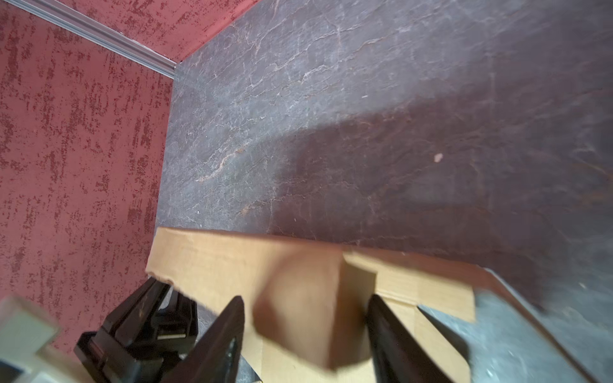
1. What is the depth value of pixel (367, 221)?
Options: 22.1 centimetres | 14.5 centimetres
22.1 centimetres
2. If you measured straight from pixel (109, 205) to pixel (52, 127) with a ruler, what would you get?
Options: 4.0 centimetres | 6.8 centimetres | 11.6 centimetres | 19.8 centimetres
19.8 centimetres
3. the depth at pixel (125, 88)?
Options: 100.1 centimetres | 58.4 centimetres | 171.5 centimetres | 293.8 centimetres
58.4 centimetres
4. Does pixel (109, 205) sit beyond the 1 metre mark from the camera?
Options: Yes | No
No
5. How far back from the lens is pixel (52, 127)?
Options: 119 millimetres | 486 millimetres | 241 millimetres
486 millimetres
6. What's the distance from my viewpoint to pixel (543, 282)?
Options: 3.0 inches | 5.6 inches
5.6 inches
